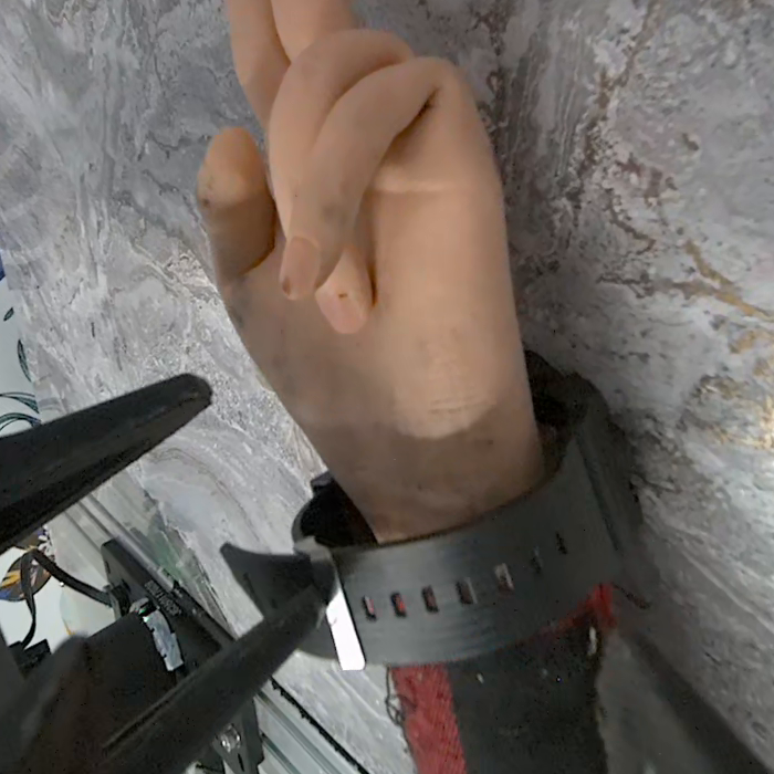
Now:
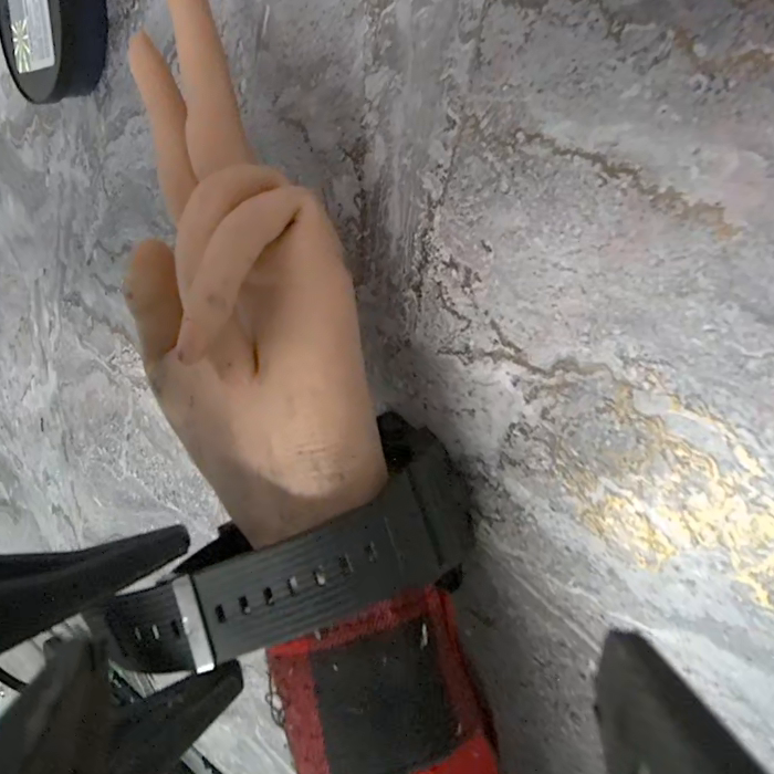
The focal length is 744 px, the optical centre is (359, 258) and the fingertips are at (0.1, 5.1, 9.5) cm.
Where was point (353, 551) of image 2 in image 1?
[513, 561]
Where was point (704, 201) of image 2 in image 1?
out of view
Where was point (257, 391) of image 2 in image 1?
[377, 331]
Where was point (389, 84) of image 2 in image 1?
out of view
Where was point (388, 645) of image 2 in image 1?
[546, 655]
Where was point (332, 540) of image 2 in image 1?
[486, 544]
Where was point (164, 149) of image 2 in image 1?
[240, 17]
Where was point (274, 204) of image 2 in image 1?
[404, 82]
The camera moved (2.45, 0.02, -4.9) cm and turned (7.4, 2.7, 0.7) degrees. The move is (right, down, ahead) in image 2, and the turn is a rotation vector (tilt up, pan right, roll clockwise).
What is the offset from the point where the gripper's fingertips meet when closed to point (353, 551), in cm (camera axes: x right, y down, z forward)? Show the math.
Match in image 1: (513, 561)
Lens distortion: small
Corrected for the turn = (513, 561) rotated by (-7.4, -2.7, -0.7) degrees = (490, 675)
Disparity in x = 490 − 353 = 137 px
Pixels from centre = 490 − 359 = 131 px
Depth = (focal length × move right − pixels from centre × move ahead) ÷ disparity = (744 × 2.45 − 131 × (-4.9)) ÷ 137 = (1822.8 − (-641.9)) ÷ 137 = 2464.7 ÷ 137 = 18.0 cm
Right of the camera ≈ -0.2 cm
Down from the camera ≈ 6.6 cm
Offset = (right, down, depth) − fingertips = (-0.2, 6.6, 18.0) − (0.1, 5.1, 9.5) = (-0.3, 1.5, 8.5) cm
Between the fingers? no
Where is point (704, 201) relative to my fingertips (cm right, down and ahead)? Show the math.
Match in image 1: out of view, so can't triangulate
Depth by eye ≈ 15.8 cm
Right of the camera = (x − centre x) × depth ÷ focal length = (704 − 359) × 15.8 ÷ 744 = 7.3 cm
Down from the camera = (y − centre y) × depth ÷ focal length = (201 − 258) × 15.8 ÷ 744 = -1.2 cm
Offset = (right, down, depth) − fingertips = (7.3, -1.2, 15.8) − (0.1, 5.1, 9.5) = (7.2, -6.3, 6.3) cm
Between the fingers? no
